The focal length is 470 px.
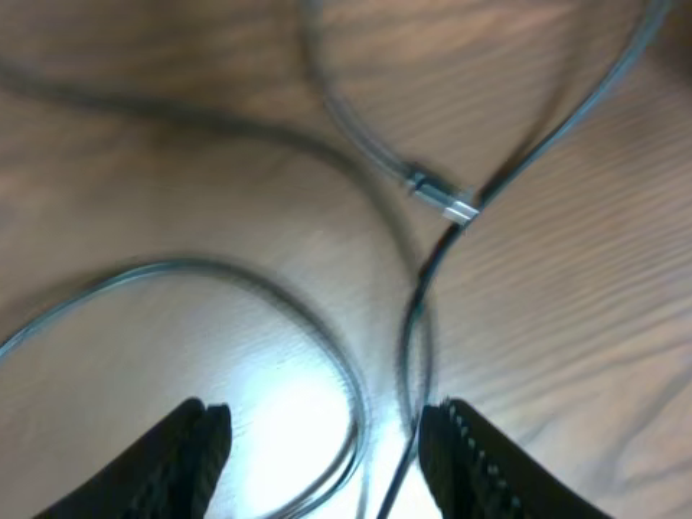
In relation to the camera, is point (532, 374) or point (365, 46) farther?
point (532, 374)

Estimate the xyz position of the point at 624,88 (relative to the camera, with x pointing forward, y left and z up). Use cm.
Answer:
(22.9, -13.4, 8.2)

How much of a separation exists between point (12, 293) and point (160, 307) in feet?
0.19

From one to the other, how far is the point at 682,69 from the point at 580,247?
0.10 meters

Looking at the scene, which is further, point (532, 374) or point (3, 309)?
point (532, 374)

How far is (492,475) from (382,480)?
0.544 feet

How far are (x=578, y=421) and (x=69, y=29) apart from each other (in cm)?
29.0

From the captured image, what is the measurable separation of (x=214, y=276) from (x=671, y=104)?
234 mm

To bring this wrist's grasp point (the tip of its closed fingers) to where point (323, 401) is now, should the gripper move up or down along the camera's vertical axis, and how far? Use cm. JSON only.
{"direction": "down", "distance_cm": 3.0}

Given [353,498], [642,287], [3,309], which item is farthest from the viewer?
[642,287]

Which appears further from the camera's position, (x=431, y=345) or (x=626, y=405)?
(x=626, y=405)

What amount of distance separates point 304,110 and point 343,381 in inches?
4.75

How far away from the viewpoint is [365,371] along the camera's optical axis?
0.701ft

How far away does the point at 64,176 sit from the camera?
183mm

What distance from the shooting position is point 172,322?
0.20m

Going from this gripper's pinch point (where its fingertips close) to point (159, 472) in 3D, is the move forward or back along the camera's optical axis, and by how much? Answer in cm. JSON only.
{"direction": "back", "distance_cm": 2.7}

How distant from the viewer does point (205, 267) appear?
0.20 meters

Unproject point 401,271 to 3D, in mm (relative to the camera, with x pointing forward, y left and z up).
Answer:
(214, -25, -6)

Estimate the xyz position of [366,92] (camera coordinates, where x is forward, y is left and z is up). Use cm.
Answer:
(20.5, -0.9, 7.3)

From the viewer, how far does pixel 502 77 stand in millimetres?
216

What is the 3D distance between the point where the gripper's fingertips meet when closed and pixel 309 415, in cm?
12.1

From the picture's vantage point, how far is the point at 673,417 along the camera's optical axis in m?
0.25

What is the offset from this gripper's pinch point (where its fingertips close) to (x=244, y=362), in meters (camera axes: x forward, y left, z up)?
(0.108, 0.040, -0.011)

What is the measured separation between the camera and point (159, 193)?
19.1 centimetres

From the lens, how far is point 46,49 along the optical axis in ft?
0.59

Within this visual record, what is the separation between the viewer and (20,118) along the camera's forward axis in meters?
0.18

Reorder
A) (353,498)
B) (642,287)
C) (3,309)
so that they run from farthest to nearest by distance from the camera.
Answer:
(642,287) → (353,498) → (3,309)
